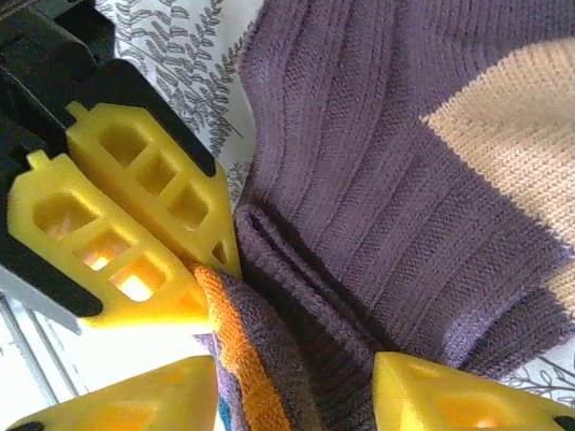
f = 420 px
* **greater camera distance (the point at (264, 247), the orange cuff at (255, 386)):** the point at (264, 247)
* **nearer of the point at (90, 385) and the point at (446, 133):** the point at (446, 133)
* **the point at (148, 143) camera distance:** 11 cm
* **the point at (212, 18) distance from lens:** 15 cm
